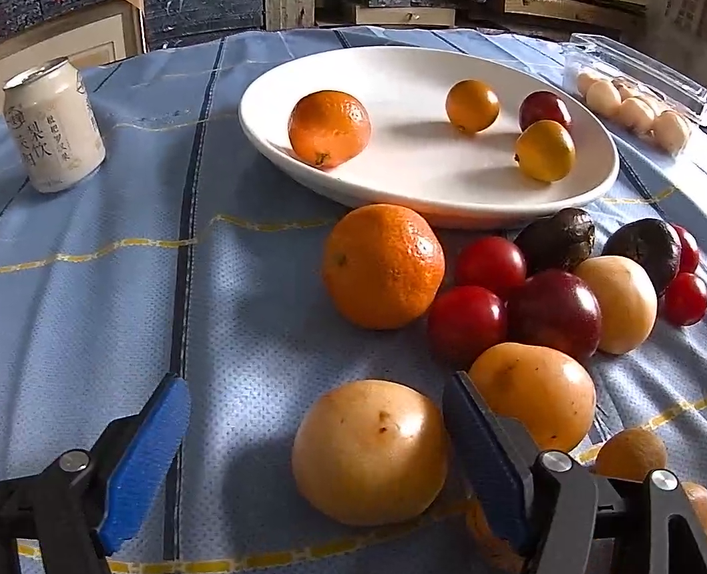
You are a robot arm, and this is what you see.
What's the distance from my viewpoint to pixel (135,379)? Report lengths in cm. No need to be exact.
15 cm
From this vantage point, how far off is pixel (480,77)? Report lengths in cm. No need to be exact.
32 cm
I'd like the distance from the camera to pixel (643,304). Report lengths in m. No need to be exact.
0.15 m
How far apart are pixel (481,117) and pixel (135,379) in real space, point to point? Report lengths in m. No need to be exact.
0.26 m
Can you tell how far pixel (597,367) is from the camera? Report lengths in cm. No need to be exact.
15 cm
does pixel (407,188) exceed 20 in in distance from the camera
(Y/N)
N
